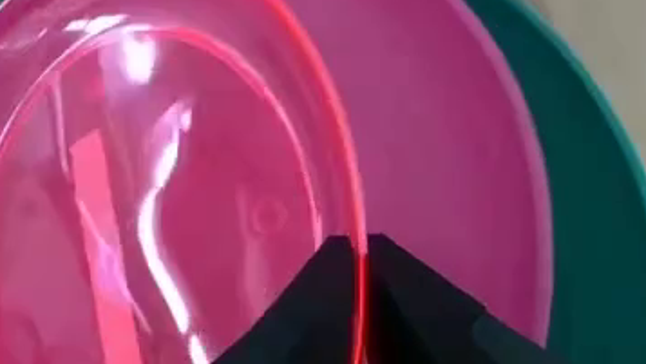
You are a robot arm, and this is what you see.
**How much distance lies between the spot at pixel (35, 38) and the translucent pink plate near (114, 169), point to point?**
They're about 4.7 cm apart.

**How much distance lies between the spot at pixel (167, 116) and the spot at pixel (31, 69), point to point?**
They're about 4.8 cm apart.

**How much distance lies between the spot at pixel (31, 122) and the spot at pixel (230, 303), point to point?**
They're about 8.1 cm apart.

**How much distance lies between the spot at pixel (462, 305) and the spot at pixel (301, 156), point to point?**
They're about 7.0 cm apart.

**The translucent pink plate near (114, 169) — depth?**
The camera is 15.7 cm from the translucent pink plate near (114, 169).

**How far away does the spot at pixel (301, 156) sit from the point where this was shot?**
It's 13.9 cm away.

